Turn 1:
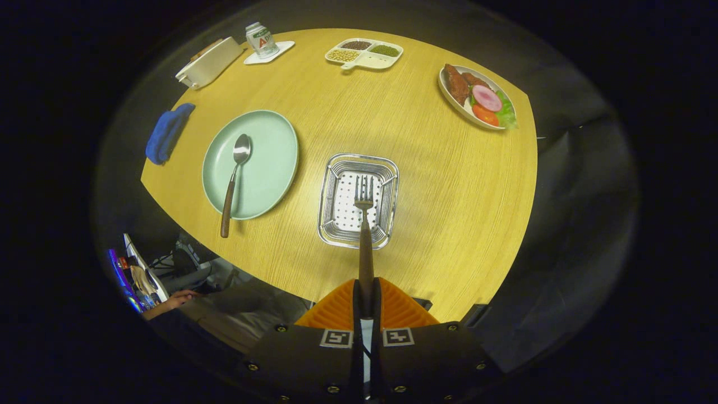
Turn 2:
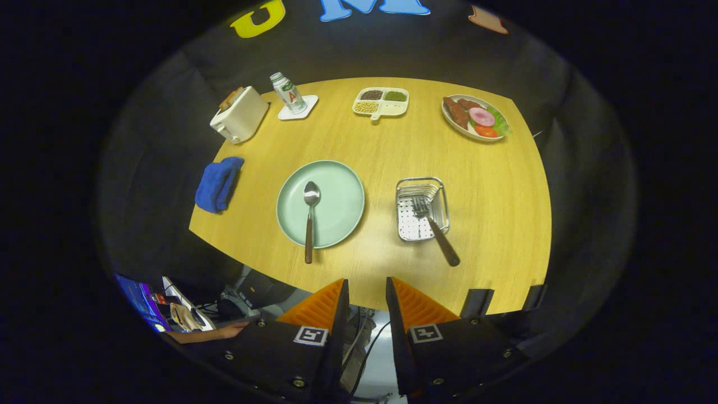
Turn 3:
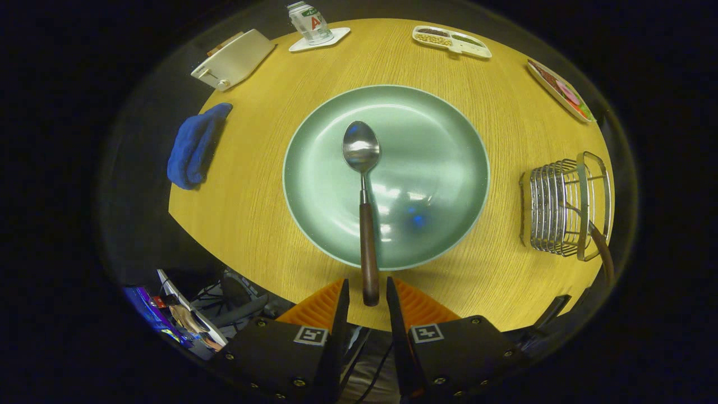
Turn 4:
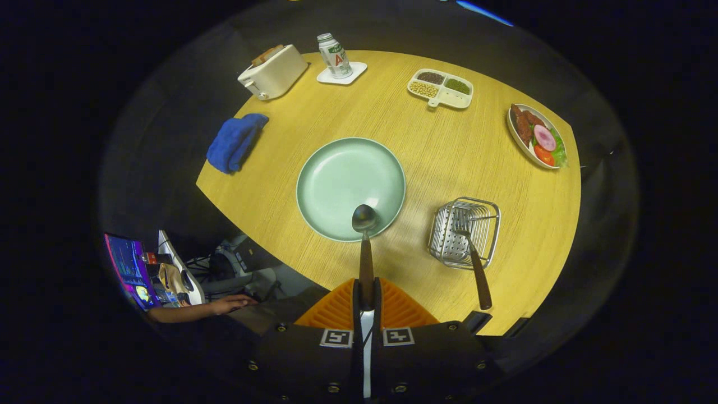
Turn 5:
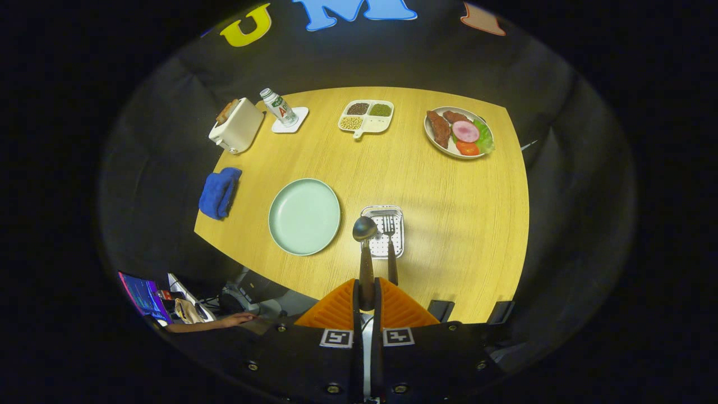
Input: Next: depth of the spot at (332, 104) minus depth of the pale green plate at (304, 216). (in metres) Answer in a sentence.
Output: The distance from the camera to the spot at (332, 104) exceeds that to the pale green plate at (304, 216) by 0.111 meters.
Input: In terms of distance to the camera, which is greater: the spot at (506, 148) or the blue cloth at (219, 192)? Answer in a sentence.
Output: Comparing the blue cloth at (219, 192) and the spot at (506, 148), the more distant object is the blue cloth at (219, 192).
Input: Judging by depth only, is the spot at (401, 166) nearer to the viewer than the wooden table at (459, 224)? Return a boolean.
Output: False
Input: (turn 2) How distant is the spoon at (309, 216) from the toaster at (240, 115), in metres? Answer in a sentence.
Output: Between the toaster at (240, 115) and the spoon at (309, 216), the distance is 0.497 meters.
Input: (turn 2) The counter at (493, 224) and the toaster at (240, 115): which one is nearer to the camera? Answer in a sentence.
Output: Between the counter at (493, 224) and the toaster at (240, 115), the lens is nearest to the counter.
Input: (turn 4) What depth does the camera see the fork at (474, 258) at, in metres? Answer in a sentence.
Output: The range from the camera to the fork at (474, 258) is 0.188 meters.
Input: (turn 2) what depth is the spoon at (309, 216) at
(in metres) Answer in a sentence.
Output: From the lens, the spoon at (309, 216) is about 0.366 meters away.
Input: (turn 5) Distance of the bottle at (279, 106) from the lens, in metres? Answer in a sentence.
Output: Relative to the camera, the bottle at (279, 106) sits at a depth of 0.458 meters.
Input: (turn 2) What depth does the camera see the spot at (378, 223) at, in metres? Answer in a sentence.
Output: Looking through the camera, the spot at (378, 223) is about 0.360 meters away.
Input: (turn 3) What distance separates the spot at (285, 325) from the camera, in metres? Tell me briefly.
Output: The depth of the spot at (285, 325) is 0.068 meters.
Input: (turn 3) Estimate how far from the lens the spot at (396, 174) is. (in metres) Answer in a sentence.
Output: From where the picture was taken, the spot at (396, 174) is about 0.181 meters away.
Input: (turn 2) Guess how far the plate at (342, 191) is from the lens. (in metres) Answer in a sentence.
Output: From the lens, the plate at (342, 191) is about 0.389 meters away.
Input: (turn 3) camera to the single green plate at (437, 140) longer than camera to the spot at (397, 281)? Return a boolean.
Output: True
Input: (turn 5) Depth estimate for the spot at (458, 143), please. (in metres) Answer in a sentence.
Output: The distance from the camera to the spot at (458, 143) is 0.398 meters.
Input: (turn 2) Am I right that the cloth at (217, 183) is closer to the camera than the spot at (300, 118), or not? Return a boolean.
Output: True
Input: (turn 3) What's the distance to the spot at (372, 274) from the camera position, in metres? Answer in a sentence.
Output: Along the camera's viewing axis, the spot at (372, 274) is 0.144 meters out.
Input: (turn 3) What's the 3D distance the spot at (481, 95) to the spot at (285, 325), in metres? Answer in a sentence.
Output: The segment joining the spot at (481, 95) and the spot at (285, 325) has a length of 0.330 meters.
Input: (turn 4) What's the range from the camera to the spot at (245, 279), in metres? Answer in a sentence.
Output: Measured from the camera, the spot at (245, 279) is 1.042 meters away.
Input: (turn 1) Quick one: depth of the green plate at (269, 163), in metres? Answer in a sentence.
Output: The estimated depth of the green plate at (269, 163) from the camera is 0.271 meters.
